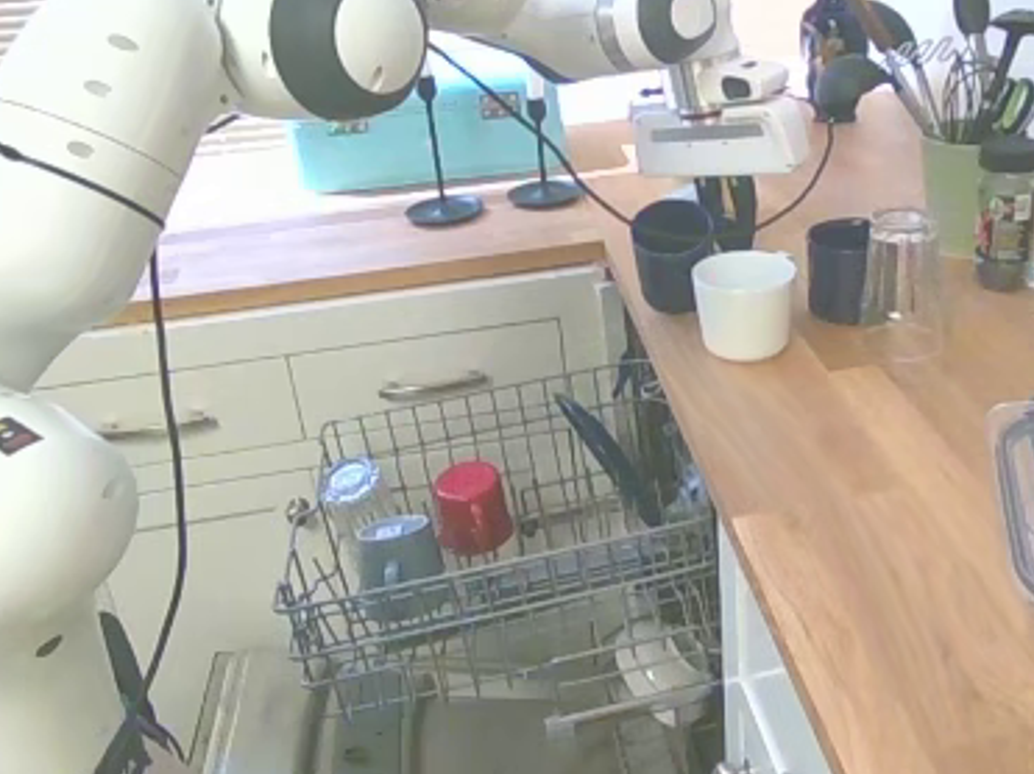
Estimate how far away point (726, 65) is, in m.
1.07
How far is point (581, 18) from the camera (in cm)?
100.1
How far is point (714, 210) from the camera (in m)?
1.16
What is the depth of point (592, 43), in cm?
100.2
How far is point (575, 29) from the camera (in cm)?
100.6
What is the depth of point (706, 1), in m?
1.01
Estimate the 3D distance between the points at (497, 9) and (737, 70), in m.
0.32
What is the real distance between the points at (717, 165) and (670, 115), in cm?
7.3
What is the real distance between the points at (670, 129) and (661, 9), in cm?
19.4
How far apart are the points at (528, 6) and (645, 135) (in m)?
0.21
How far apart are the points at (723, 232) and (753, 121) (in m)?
0.14
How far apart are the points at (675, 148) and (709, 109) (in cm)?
7.2
